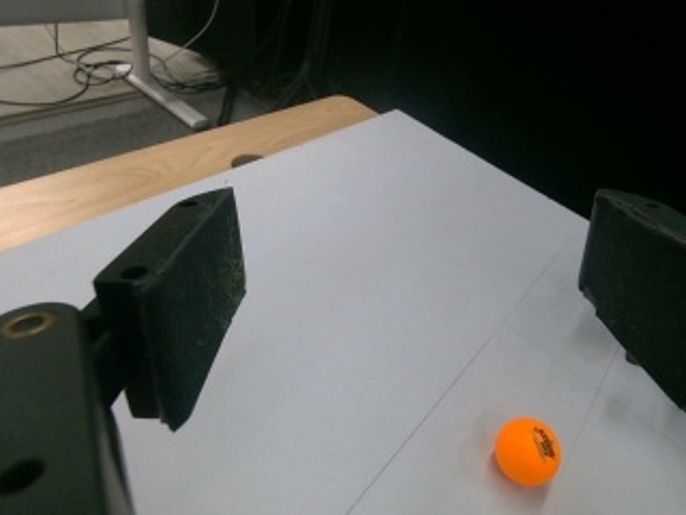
Of pixel (146, 172) and pixel (166, 432), the more remote from the camera is pixel (146, 172).
As the crow flies, pixel (545, 108) to pixel (146, 172) is 1097 mm.
Ranking pixel (457, 249) and pixel (466, 54) by depth, the farther comes out as pixel (466, 54).
The camera is separated from pixel (545, 108) by 1220 mm.
Depth-wise, of pixel (294, 202) and pixel (571, 134), the nearer is pixel (294, 202).
